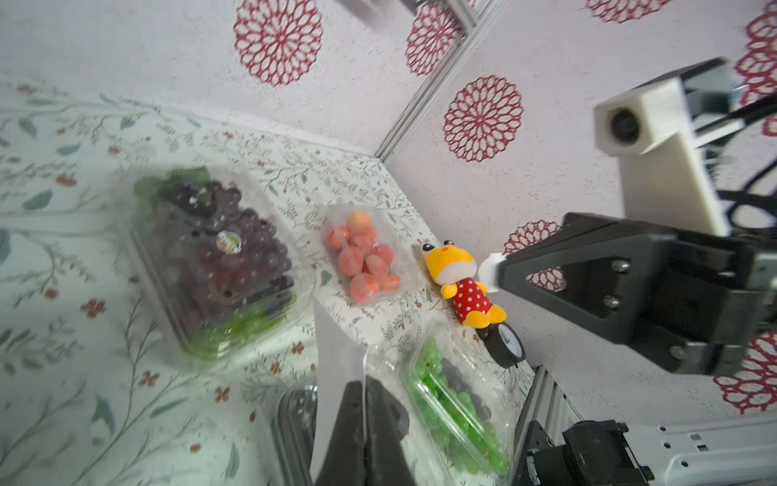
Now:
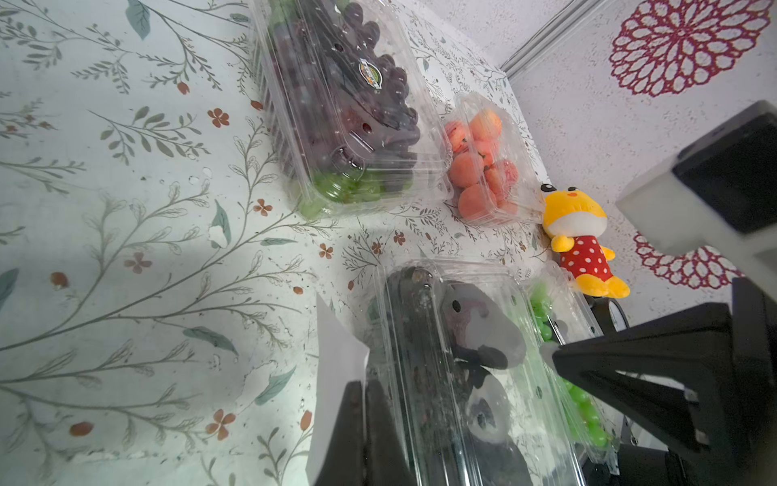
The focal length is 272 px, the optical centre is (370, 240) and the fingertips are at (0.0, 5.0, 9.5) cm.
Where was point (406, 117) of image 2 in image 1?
[273, 255]
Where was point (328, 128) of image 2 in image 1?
[201, 294]
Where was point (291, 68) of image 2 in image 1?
[158, 253]
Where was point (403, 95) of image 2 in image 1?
[270, 236]
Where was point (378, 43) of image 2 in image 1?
[242, 201]
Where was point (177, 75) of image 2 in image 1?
[44, 283]
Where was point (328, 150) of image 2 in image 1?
[203, 313]
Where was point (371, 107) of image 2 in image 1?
[239, 261]
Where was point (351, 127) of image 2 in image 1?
[222, 286]
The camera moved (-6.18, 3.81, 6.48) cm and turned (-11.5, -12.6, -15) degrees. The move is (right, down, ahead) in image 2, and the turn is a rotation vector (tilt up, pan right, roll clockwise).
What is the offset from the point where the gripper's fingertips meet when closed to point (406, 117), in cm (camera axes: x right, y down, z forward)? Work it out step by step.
In image 1: (273, 255)
Lens distortion: small, but non-square pixels can throw off triangulation
Estimated depth: about 23.3 cm
Right of the camera: about 3.1 cm
Down from the camera: about -9.9 cm
From the fingertips = (right, down, depth) - fingertips = (3.1, -9.9, 23.3) - (0.0, 5.0, 9.5) = (3.1, -14.9, 13.8) cm
Between the fingers? no
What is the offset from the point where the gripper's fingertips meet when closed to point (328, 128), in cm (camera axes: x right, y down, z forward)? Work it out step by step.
In image 1: (201, 294)
Lens distortion: small, but non-square pixels can throw off triangulation
Estimated depth: about 18.7 cm
Right of the camera: about -2.8 cm
Down from the camera: about -7.1 cm
From the fingertips = (right, down, depth) - fingertips = (-2.8, -7.1, 18.7) - (0.0, 5.0, 9.5) = (-2.8, -12.1, 9.2) cm
Between the fingers? no
